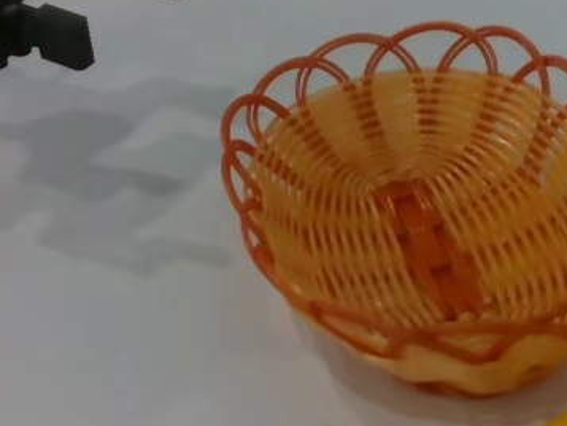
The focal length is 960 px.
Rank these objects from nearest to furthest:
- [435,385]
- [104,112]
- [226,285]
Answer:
[435,385] < [226,285] < [104,112]

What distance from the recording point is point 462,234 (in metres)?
0.319

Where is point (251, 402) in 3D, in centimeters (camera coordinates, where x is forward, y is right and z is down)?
(29.8, -1.0, 5.9)

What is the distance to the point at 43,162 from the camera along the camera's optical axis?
17.44 inches

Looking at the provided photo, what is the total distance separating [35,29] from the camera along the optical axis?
31.3cm

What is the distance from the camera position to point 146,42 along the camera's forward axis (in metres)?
0.538

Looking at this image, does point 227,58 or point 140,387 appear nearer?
point 140,387

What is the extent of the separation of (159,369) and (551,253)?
13.2cm

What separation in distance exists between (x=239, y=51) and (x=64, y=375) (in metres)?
0.237

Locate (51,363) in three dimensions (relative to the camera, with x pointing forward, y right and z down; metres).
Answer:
(0.329, -0.078, 0.051)

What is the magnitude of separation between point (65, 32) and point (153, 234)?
97 mm

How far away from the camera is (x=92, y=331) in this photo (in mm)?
339

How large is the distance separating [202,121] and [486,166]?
0.527 ft

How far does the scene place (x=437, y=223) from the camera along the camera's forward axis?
327 mm

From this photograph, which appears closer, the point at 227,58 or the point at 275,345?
the point at 275,345

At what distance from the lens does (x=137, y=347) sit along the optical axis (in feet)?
1.078

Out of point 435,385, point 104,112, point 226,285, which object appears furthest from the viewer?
point 104,112

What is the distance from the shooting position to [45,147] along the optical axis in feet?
1.495

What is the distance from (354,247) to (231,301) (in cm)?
5.1

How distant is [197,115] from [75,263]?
0.112 meters

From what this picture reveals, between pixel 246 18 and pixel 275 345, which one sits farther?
pixel 246 18

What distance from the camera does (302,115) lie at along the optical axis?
0.356m

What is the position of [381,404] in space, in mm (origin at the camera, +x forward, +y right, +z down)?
(288, 30, 58)
